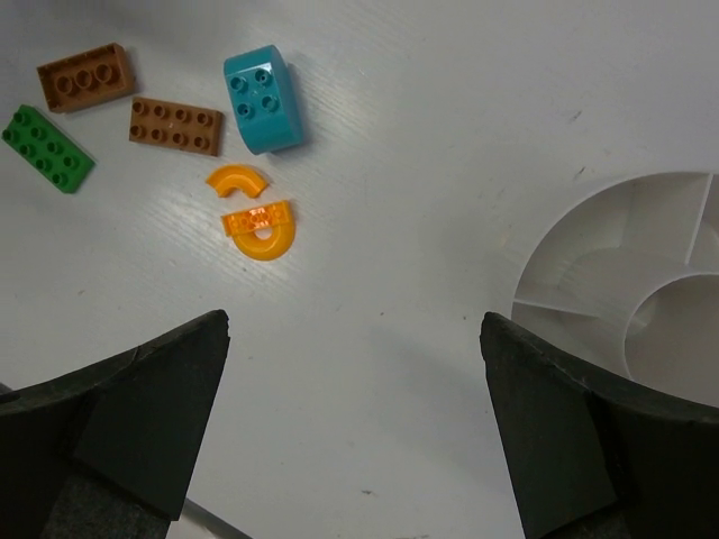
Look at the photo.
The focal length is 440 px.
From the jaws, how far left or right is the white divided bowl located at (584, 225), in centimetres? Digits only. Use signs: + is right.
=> +13.7
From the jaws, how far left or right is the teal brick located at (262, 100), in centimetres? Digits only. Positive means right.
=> -6.0
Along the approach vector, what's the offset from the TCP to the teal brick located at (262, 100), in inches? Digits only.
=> 6.6
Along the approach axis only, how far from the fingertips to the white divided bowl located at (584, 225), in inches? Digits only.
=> 4.4
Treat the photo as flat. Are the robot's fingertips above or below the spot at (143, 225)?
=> below
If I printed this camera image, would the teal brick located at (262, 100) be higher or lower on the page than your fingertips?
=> higher
